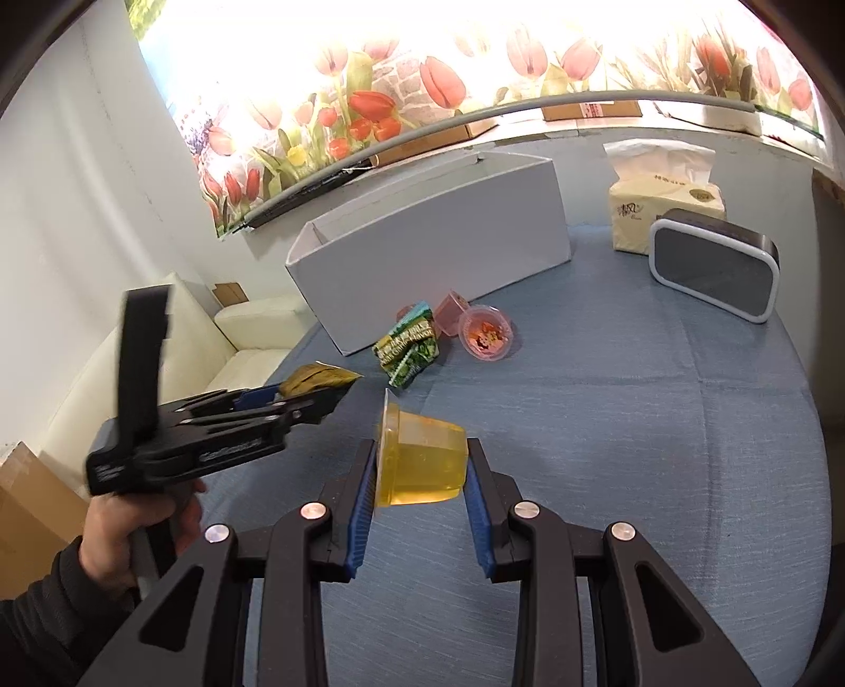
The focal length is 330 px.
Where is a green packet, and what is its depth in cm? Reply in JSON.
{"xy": [409, 349], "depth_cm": 27.5}
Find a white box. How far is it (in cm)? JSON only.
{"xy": [473, 223], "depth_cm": 28.7}
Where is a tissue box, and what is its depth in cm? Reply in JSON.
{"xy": [638, 201], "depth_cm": 24.5}
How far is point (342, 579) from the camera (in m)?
0.065
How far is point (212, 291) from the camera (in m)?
1.207
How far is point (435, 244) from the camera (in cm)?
29.3
